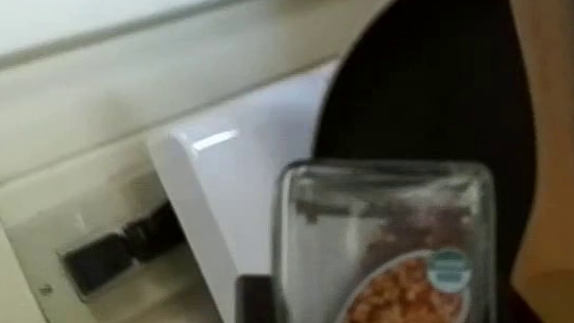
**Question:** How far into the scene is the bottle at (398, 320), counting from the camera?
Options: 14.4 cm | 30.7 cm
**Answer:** 14.4 cm

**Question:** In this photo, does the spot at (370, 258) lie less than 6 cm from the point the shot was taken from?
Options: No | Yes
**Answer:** No

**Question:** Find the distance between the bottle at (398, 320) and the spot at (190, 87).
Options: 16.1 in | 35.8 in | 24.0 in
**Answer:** 16.1 in

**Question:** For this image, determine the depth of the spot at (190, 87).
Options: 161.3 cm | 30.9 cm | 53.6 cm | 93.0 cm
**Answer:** 53.6 cm

